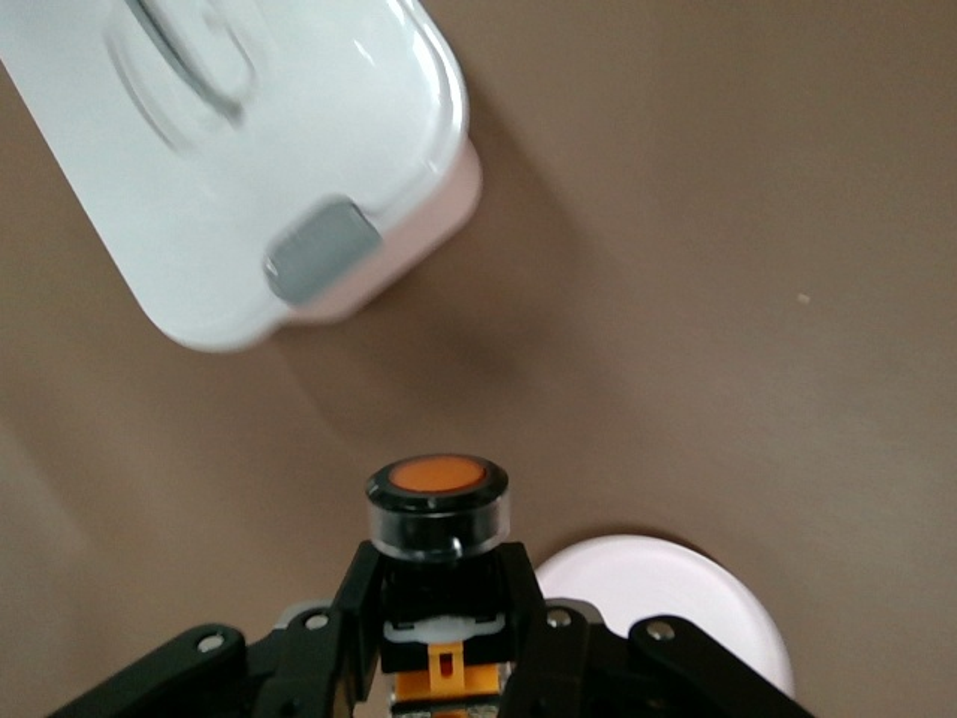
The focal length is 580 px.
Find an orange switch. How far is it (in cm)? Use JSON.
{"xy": [437, 516], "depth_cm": 12.1}
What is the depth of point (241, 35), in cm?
32.7
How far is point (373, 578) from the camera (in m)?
0.140
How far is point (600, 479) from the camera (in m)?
0.423
